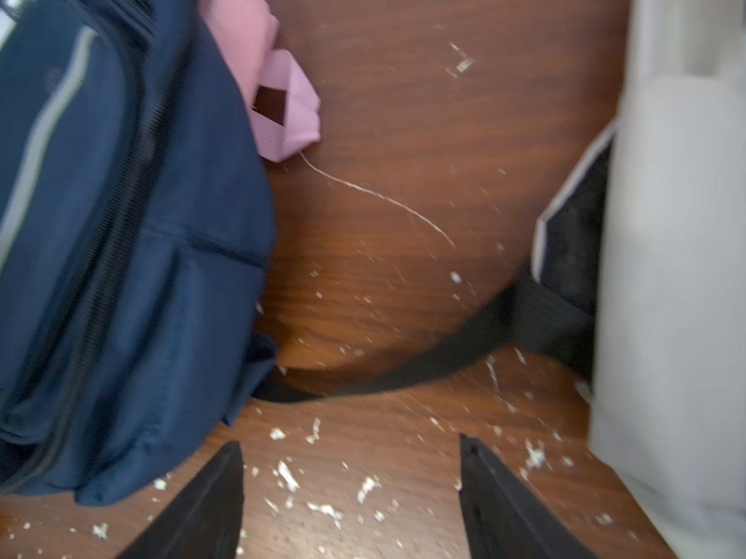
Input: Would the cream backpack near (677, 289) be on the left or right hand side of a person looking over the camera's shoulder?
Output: Right
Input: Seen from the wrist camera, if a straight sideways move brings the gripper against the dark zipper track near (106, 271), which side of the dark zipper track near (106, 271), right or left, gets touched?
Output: Right
